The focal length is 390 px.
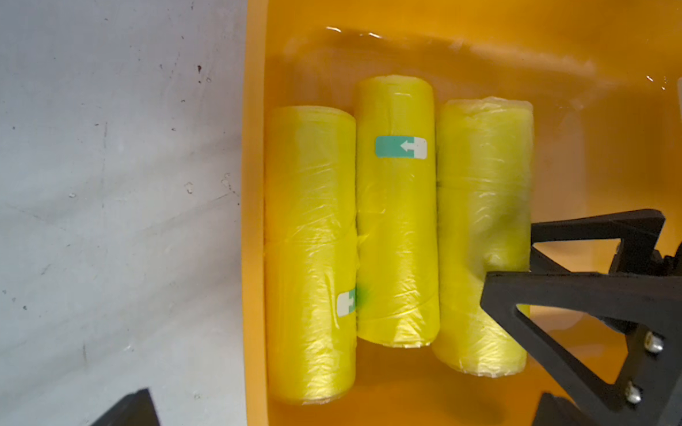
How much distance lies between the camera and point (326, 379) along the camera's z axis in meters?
0.18

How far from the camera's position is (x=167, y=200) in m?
0.21

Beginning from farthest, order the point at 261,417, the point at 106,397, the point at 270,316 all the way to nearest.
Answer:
the point at 106,397, the point at 270,316, the point at 261,417

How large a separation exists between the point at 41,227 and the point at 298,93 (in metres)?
0.14

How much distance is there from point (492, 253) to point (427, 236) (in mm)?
33

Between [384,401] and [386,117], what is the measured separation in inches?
5.93

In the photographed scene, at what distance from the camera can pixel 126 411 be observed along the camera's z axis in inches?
3.50

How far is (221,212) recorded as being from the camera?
8.49 inches

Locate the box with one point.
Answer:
(256, 159)

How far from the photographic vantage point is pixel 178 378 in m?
0.21

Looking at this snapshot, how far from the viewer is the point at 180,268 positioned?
0.21 meters

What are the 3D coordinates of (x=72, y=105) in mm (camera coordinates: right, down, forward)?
(-132, -50, 199)

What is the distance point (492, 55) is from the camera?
256mm

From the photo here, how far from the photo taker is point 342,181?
0.18m

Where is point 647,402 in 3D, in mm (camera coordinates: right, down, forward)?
(116, 67, 140)

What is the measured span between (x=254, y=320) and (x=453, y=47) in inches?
7.98

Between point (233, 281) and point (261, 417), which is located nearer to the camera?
point (261, 417)

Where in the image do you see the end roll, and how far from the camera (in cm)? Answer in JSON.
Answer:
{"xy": [310, 253], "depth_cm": 17.7}

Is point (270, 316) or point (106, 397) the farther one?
point (106, 397)
